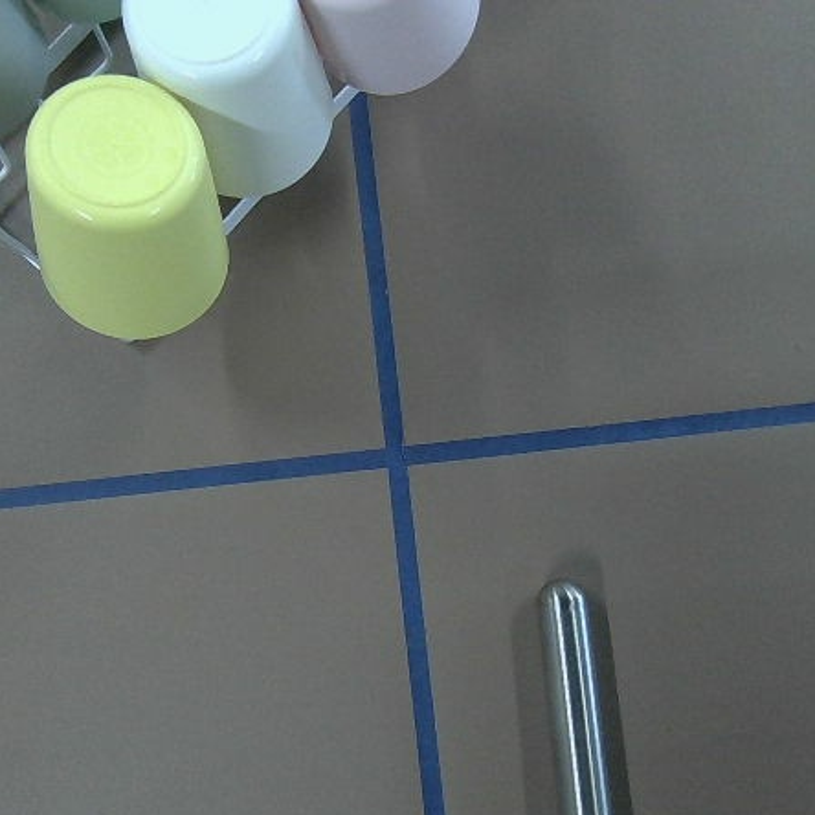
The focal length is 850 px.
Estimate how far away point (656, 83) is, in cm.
43.5
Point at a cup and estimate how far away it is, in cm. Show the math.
Pixel: (133, 248)
Edge pixels: (98, 78), (150, 336)
Size in the image = √((150 − 98)² + (336 − 78)²) = 263 px
Physical size ≈ 9.7 cm
Distance from the camera = focal length × physical size ÷ size in the image = 850 × 9.7 ÷ 263 = 31.3 cm
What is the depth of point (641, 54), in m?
0.437
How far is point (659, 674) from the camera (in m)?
0.415
